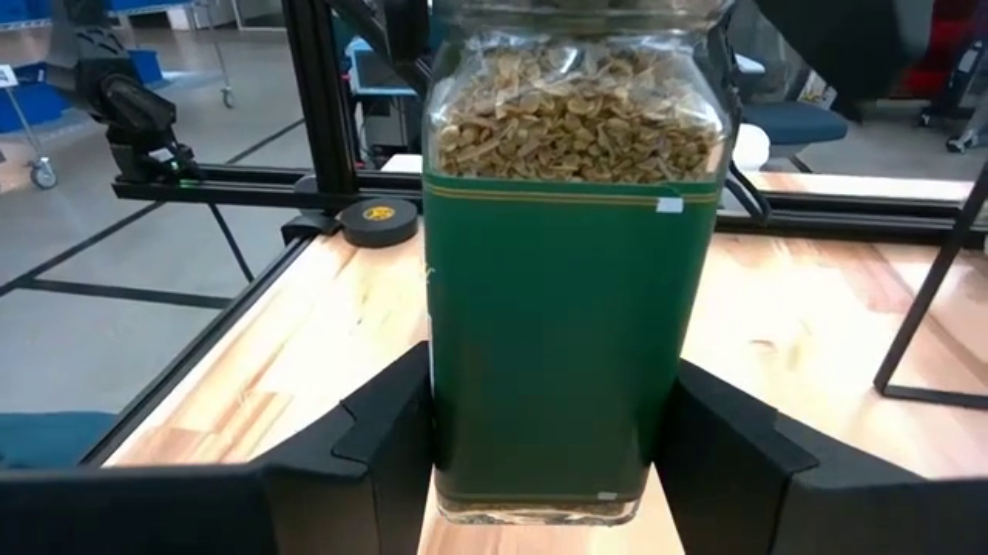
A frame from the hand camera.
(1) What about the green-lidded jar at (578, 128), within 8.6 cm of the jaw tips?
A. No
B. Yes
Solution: B. Yes
